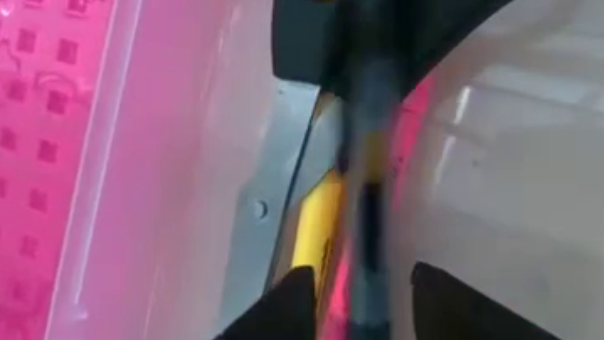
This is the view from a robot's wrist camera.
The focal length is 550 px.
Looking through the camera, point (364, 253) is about 5 inches away.
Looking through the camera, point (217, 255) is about 6 inches away.
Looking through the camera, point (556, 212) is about 5 inches away.
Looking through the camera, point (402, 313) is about 5 inches away.
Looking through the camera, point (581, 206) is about 5 inches away.
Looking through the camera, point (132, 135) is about 7 inches away.
